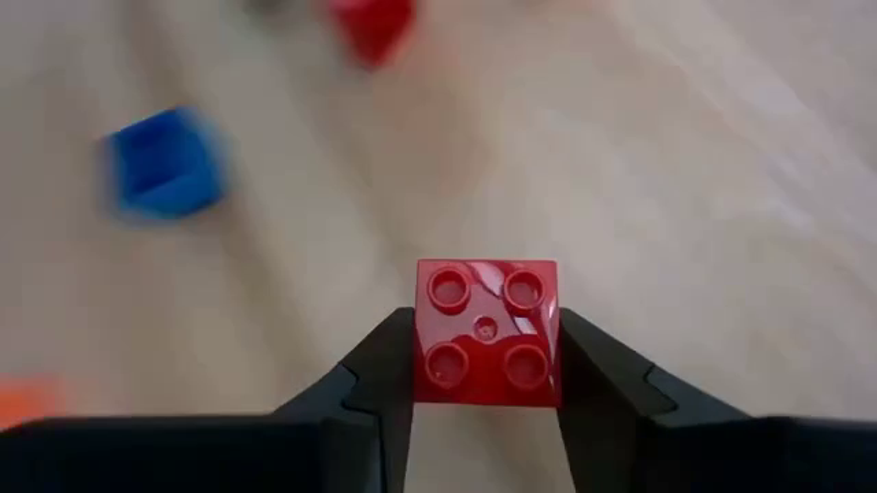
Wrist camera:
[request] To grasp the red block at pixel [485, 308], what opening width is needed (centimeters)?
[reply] 2.9cm
